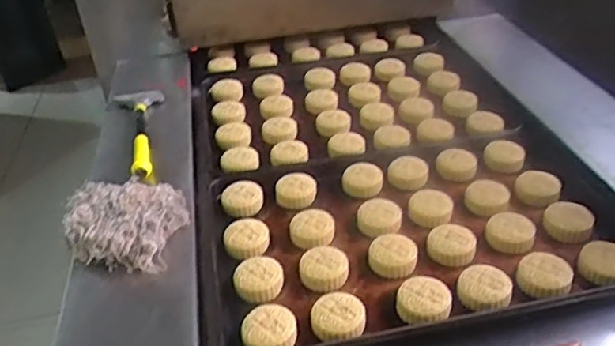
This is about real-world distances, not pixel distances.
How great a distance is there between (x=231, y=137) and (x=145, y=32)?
1.486 feet

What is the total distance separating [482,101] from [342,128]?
0.342m

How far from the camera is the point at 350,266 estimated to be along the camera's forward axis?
0.833 m

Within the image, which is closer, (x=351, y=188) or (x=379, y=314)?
(x=379, y=314)

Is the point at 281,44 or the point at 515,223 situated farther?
the point at 281,44

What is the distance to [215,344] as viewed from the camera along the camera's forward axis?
71.1cm

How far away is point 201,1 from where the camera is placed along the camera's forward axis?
4.286 ft

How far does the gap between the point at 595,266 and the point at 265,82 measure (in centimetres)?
76.9

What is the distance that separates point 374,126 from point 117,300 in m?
0.612

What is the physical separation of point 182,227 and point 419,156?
0.453 meters

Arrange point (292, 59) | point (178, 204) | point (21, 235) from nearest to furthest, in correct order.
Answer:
point (178, 204)
point (292, 59)
point (21, 235)

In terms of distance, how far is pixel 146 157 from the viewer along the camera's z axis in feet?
3.271

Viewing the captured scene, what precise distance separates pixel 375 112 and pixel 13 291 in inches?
62.39

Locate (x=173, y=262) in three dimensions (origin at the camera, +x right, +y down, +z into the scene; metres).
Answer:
(-0.190, 0.127, 0.811)

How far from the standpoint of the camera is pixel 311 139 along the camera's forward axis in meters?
1.095

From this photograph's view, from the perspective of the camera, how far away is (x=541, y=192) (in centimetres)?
93.2

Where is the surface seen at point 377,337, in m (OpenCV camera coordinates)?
(0.085, 0.201, 0.697)

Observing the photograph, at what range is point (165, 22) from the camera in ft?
4.401

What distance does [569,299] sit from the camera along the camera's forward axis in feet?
2.415

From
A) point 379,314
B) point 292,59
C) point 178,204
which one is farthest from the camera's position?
point 292,59

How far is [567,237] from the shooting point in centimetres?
85.6

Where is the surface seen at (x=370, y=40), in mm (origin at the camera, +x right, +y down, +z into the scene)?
(158, -332, 1433)

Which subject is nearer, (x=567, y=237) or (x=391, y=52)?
(x=567, y=237)
